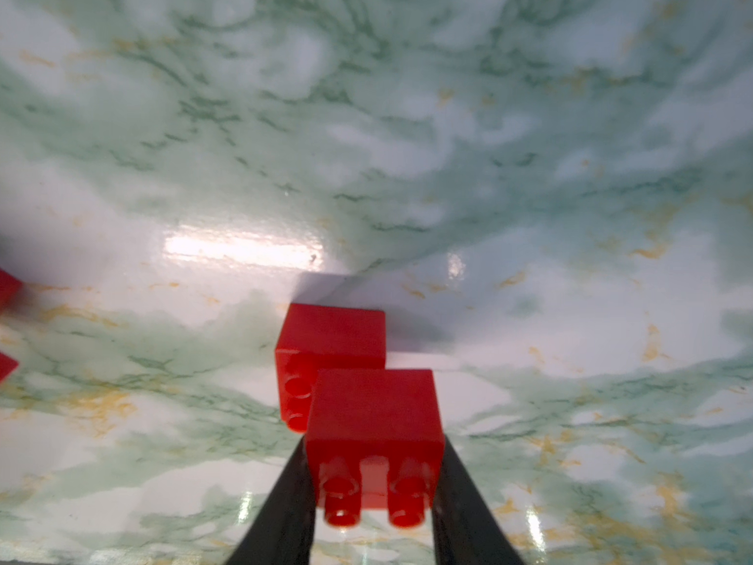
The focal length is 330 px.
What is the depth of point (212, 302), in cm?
10.5
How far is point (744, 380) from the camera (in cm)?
12.0
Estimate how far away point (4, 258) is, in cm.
9.8
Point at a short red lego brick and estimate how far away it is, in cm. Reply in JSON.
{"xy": [376, 441], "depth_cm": 7.0}
